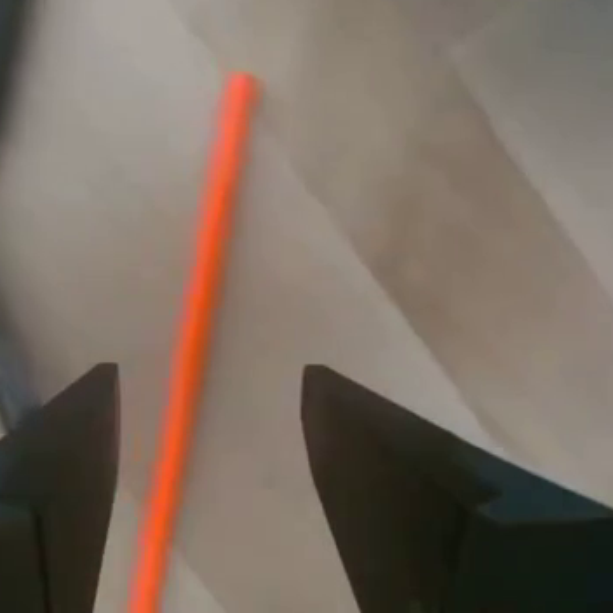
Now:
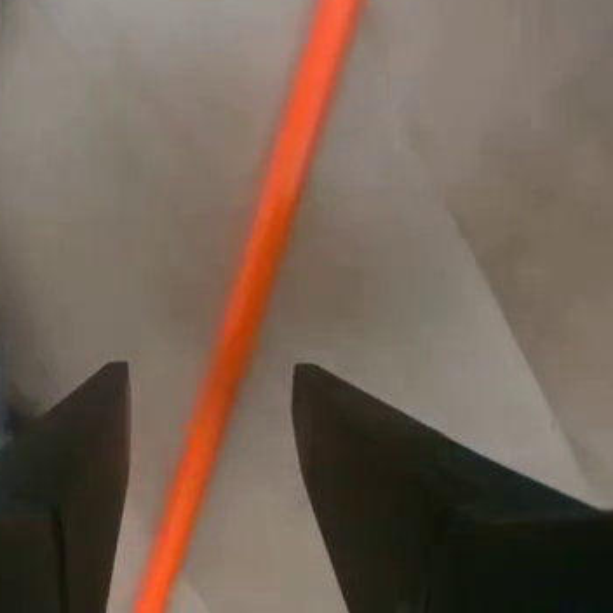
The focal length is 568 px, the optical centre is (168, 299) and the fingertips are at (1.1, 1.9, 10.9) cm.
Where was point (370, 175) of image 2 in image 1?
[282, 215]
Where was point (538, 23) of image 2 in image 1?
[385, 107]
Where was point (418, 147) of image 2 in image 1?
[316, 194]
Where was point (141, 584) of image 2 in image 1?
[135, 563]
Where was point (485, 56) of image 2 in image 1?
[351, 130]
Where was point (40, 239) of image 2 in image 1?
[50, 277]
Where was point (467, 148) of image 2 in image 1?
[351, 193]
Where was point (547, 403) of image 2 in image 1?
[452, 381]
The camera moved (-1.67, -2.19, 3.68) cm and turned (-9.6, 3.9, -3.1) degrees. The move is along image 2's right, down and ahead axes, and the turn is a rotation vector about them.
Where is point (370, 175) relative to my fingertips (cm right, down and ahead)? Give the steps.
Match in image 1: (282, 215)
Lens distortion: small
With the camera's turn undone = (282, 215) rotated by (9.6, -3.9, 3.1) degrees = (253, 121)
Disparity in x = 253 - 370 = -117 px
Pixels from centre = 253 - 168 = 85 px
Depth = (focal length × move right - pixels from centre × move ahead) / disparity = (568 × (-1.67) - 85 × 3.68) / (-117) = (-948.56 - 312.8) / (-117) = -1261.36 / (-117) = 10.8 cm
Right of the camera = (x - centre x) × depth / focal length = (370 - 168) × 10.8 / 568 = 3.8 cm
Down from the camera = (y - centre y) × depth / focal length = (175 - 299) × 10.8 / 568 = -2.4 cm
Offset = (right, down, depth) - fingertips = (3.8, -2.4, 10.8) - (1.1, 1.9, 10.9) = (2.7, -4.3, -0.1) cm
Between the fingers? no
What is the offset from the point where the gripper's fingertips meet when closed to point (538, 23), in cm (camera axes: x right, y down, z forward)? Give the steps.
Match in image 1: (385, 107)
Lens distortion: small
With the camera's turn undone = (385, 107) rotated by (9.6, -3.9, 3.1) degrees = (369, 12)
Disparity in x = 369 - 538 = -169 px
Pixels from centre = 369 - 168 = 201 px
Depth = (focal length × move right - pixels from centre × move ahead) / disparity = (568 × (-1.67) - 201 × 3.68) / (-169) = (-948.56 - 739.68) / (-169) = -1688.24 / (-169) = 10.0 cm
Right of the camera = (x - centre x) × depth / focal length = (538 - 168) × 10.0 / 568 = 6.5 cm
Down from the camera = (y - centre y) × depth / focal length = (23 - 299) × 10.0 / 568 = -4.9 cm
Offset = (right, down, depth) - fingertips = (6.5, -4.9, 10.0) - (1.1, 1.9, 10.9) = (5.4, -6.8, -0.9) cm
Between the fingers? no
